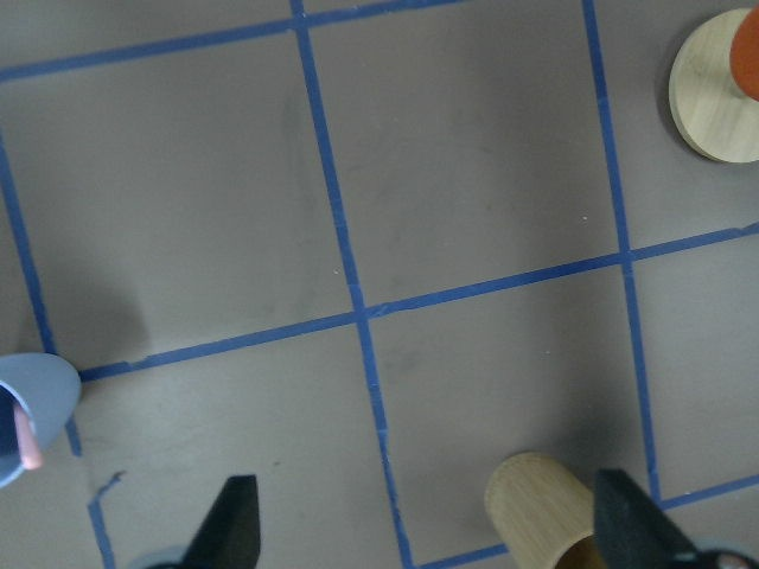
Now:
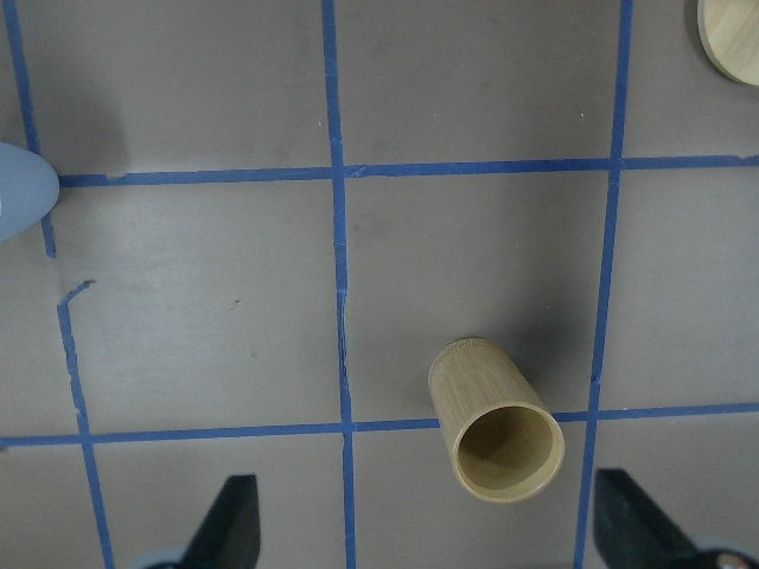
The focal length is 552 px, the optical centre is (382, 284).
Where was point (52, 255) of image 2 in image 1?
[78, 454]
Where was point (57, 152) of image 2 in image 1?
[73, 347]
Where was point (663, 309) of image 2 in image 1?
[702, 387]
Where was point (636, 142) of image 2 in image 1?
[640, 234]
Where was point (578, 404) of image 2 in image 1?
hidden
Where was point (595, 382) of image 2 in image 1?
[653, 472]
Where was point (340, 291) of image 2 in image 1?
[381, 431]
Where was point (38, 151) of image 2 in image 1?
[55, 351]
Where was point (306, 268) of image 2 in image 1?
[343, 415]
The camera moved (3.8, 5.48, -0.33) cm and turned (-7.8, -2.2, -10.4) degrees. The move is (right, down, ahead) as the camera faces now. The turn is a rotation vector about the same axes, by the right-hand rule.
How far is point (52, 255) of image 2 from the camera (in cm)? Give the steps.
Match in image 1: (78, 454)
Lens distortion: small
Without the rotation = (78, 454) rotated by (7.8, 2.2, 10.4) degrees = (94, 320)
Shift in y = 320 - 255 = 65 px
Pixels from centre = 320 - 284 = 36 px
Depth = (focal length * move down - pixels from centre * move ahead) / shift = (552 * 5.48 - 36 * (-0.33)) / 65 = (3024.96 - (-11.88)) / 65 = 3036.84 / 65 = 46.7 cm
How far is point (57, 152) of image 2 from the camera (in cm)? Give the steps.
Match in image 1: (73, 347)
Lens distortion: small
Without the rotation = (73, 347) rotated by (7.8, 2.2, 10.4) degrees = (101, 218)
Shift in y = 218 - 152 = 66 px
Pixels from centre = 218 - 284 = -66 px
Depth = (focal length * move down - pixels from centre * move ahead) / shift = (552 * 5.48 - (-66) * (-0.33)) / 66 = (3024.96 - 21.78) / 66 = 3003.18 / 66 = 45.5 cm
